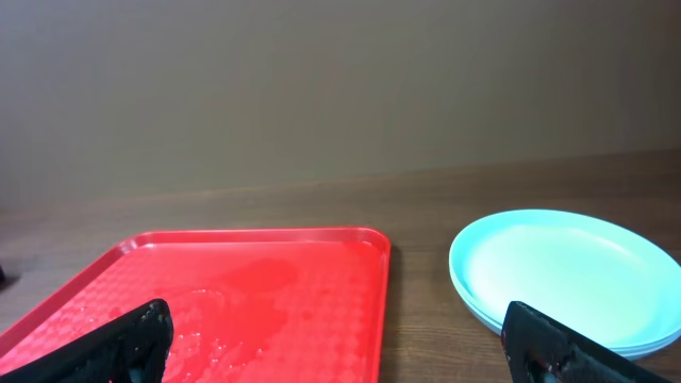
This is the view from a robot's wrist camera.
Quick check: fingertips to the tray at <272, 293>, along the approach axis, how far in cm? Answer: 22.9 cm
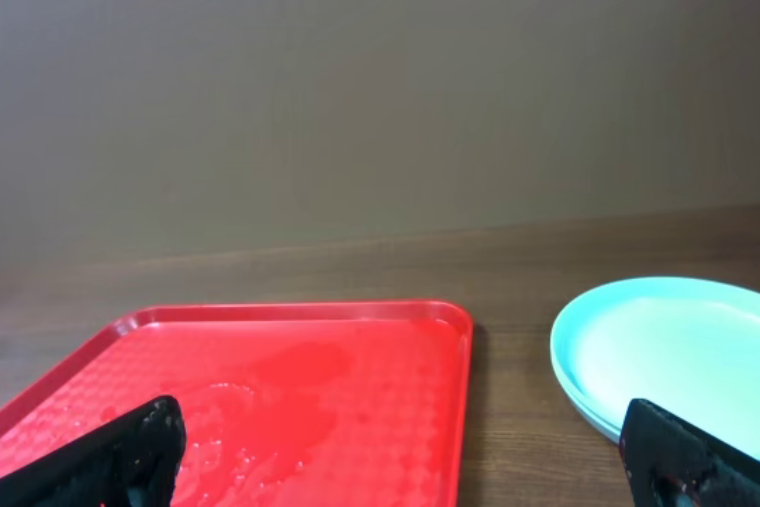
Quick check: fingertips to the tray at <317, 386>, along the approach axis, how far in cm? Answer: 23.1 cm
